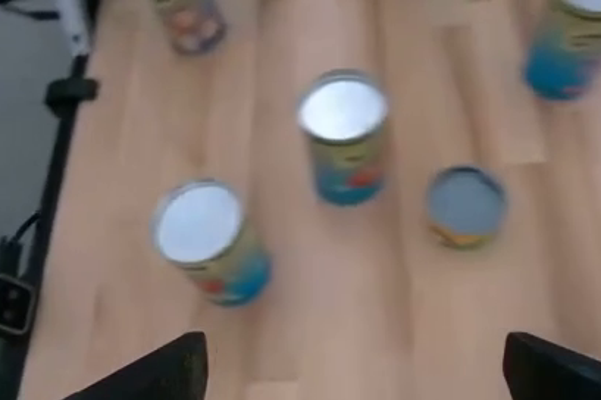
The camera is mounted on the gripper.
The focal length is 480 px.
measured fingertip distance to the blue-labelled can located at [343, 108] (m): 0.287
